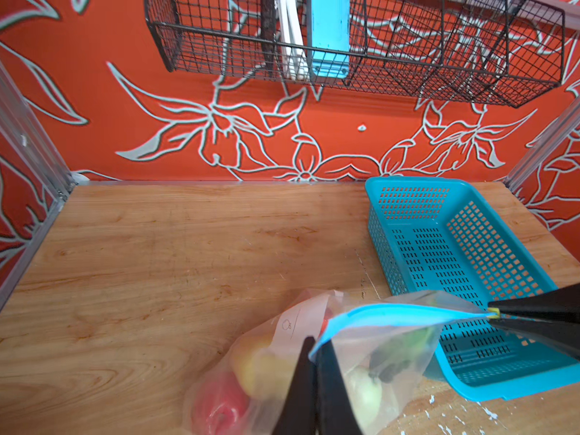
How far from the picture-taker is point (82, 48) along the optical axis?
40.3 centimetres

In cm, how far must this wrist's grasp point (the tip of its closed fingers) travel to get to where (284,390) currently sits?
16.5

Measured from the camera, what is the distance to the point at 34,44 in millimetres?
396

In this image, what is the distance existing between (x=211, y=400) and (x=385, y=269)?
32.6 cm

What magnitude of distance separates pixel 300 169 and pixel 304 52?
13.04 inches

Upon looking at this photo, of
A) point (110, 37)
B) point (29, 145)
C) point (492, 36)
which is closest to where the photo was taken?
point (110, 37)

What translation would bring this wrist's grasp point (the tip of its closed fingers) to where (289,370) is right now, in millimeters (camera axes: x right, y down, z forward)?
(-9, 72, 115)

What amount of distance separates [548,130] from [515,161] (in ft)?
0.34

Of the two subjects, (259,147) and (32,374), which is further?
(259,147)

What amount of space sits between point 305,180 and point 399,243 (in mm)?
275

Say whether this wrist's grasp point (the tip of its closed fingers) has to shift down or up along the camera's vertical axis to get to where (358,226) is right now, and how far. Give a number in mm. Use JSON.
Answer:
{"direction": "up", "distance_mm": 30}

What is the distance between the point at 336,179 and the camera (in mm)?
650

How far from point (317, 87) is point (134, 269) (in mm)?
448

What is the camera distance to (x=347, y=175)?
0.65m

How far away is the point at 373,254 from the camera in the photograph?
49.3 cm

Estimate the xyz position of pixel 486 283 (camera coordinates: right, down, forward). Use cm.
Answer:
(38.8, 12.1, 44.6)

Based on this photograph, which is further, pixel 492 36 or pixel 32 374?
pixel 492 36

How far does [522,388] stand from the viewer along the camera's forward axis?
262 mm

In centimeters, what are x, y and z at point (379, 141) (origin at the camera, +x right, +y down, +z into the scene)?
(22.5, -17.7, 58.2)

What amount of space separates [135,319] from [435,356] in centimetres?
41.2

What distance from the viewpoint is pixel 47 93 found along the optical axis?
0.44m

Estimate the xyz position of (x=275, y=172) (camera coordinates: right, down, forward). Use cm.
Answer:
(-3.2, -10.6, 61.0)

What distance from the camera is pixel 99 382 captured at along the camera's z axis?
0.34m

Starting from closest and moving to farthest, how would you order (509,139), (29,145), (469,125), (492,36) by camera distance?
1. (492,36)
2. (29,145)
3. (469,125)
4. (509,139)

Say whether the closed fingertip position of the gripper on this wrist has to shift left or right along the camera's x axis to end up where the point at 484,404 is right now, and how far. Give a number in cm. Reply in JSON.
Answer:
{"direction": "right", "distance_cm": 27.9}

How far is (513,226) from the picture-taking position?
0.58 m

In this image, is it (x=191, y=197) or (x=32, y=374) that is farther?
(x=191, y=197)
